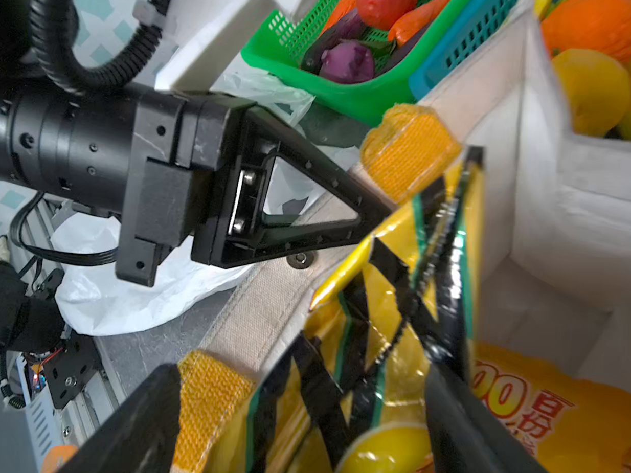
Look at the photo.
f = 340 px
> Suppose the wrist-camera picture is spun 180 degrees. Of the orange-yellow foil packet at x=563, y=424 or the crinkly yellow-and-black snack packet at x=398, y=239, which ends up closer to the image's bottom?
the crinkly yellow-and-black snack packet
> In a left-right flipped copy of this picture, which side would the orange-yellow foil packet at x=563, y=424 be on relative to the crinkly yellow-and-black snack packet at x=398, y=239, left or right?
left
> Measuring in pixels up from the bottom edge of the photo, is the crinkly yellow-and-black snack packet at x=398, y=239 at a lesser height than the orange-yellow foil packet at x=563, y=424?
no
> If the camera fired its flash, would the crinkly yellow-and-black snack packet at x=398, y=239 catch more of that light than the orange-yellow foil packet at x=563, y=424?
yes
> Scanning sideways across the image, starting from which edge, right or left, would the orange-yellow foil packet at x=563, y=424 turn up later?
left
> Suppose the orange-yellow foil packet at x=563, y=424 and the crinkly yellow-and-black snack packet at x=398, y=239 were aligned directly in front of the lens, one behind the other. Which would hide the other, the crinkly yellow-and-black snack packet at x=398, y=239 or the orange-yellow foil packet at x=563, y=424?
the crinkly yellow-and-black snack packet
